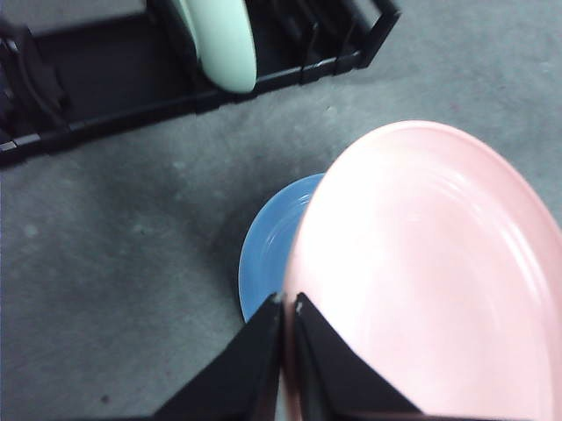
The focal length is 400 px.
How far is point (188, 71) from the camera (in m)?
0.354
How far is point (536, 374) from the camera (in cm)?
19.1
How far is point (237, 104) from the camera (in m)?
0.397
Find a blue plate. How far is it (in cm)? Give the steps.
Location: (268, 241)
Endpoints: (243, 318), (292, 183)
Apparent size = √((292 - 243)² + (318 - 183)²) = 144 px
Actual size ≈ 12.1 cm
Depth = focal length · actual size / apparent size = 400 · 12.1 / 144 = 33.6 cm
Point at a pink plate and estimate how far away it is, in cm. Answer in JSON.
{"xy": [426, 253], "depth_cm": 17.6}
